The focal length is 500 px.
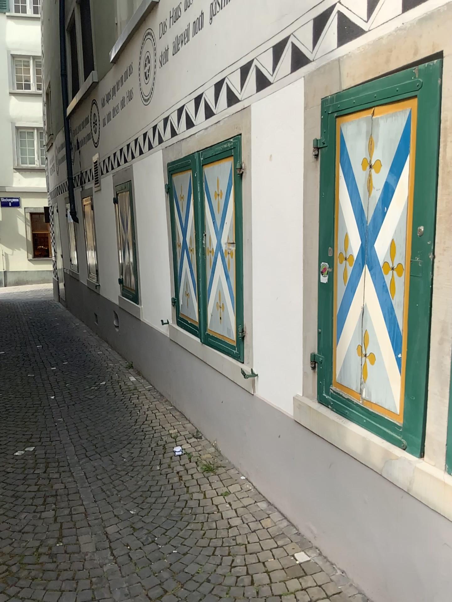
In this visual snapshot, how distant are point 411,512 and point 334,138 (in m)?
1.66

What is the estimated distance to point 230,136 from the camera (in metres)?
3.36

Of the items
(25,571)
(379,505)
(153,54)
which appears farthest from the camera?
(153,54)

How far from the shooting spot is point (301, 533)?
2787 millimetres

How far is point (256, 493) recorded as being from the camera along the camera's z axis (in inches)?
127

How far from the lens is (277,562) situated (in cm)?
254

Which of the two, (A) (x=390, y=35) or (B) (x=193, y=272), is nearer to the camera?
(A) (x=390, y=35)

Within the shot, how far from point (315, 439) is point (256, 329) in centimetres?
86

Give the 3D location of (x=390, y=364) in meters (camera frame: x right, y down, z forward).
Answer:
(0.71, 0.30, 2.15)

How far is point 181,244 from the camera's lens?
441 cm

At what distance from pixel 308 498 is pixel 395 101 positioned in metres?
2.07

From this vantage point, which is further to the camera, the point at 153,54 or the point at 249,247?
the point at 153,54

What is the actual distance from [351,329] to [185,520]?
1581 mm

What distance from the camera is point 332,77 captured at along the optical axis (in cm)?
237

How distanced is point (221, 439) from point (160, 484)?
681mm

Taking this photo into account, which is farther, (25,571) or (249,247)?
(249,247)

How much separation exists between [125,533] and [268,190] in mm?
2163

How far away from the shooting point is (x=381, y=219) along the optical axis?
2.10m

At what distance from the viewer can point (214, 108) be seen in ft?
11.7

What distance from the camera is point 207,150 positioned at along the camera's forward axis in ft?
12.3

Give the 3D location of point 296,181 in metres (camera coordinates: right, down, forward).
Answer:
(0.38, -0.60, 2.64)

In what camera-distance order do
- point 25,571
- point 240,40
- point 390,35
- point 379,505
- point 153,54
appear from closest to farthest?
point 390,35
point 379,505
point 25,571
point 240,40
point 153,54

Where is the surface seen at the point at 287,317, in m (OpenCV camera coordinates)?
(0.36, 0.13, 2.89)
